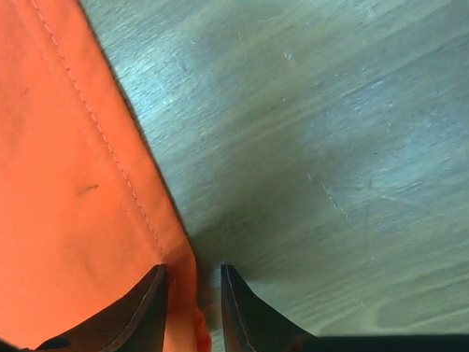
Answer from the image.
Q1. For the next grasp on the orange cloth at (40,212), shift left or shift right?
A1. left

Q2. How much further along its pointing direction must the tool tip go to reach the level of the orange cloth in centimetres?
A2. 2.3

